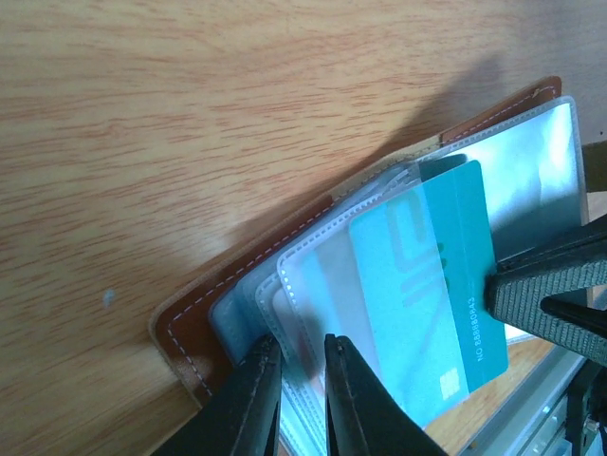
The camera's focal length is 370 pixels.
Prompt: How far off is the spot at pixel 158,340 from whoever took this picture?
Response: 82 mm

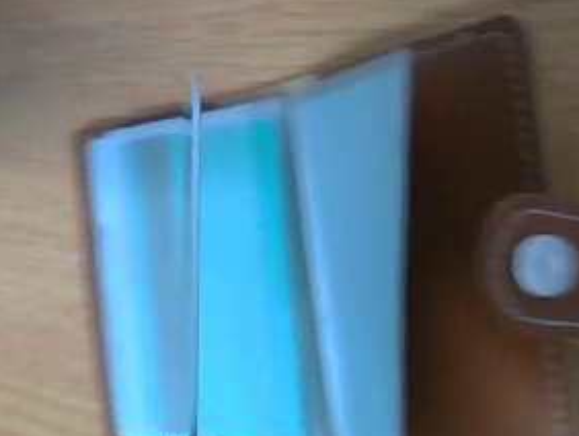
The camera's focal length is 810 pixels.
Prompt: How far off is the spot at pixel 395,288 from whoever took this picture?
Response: 187 mm

